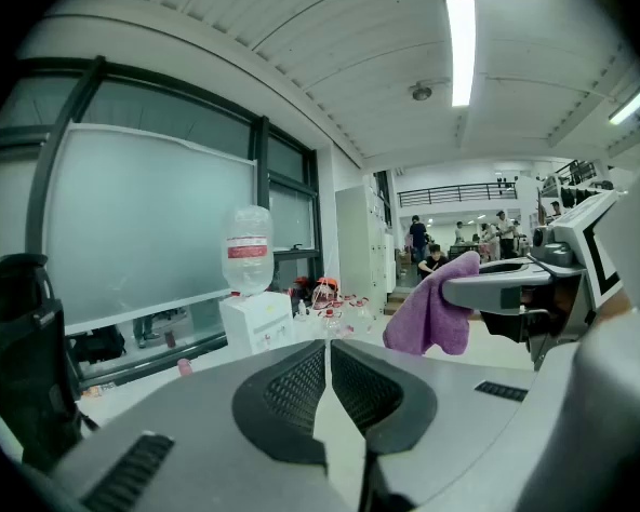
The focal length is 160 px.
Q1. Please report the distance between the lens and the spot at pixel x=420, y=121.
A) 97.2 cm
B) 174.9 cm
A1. B) 174.9 cm

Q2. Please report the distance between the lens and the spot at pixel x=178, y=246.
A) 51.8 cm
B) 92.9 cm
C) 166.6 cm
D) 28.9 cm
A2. B) 92.9 cm

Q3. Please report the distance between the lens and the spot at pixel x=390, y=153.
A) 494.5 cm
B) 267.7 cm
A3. B) 267.7 cm

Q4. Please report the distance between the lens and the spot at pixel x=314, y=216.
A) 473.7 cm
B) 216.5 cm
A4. B) 216.5 cm

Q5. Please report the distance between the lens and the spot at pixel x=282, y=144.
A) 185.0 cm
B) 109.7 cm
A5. A) 185.0 cm

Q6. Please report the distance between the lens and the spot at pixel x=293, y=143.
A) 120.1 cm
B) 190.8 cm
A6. B) 190.8 cm

